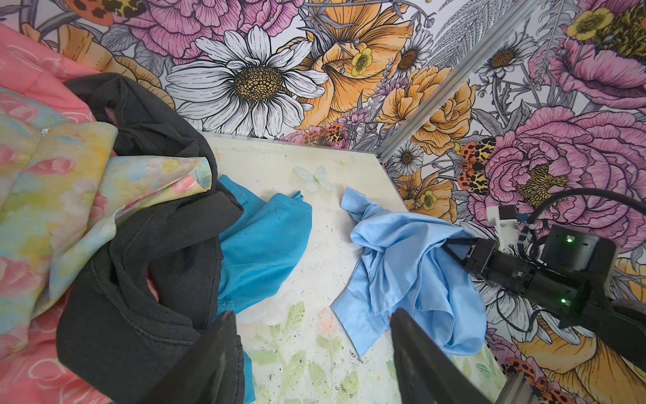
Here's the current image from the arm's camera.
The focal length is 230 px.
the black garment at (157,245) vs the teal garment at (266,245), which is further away the teal garment
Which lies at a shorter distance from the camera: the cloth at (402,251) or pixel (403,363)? pixel (403,363)
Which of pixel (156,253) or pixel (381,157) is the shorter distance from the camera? pixel (156,253)
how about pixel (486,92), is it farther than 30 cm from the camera yes
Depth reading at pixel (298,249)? 43.1 cm
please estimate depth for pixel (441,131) 75.2 cm
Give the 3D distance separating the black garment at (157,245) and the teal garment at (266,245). 19.4 cm
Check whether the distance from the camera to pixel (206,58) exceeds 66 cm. no
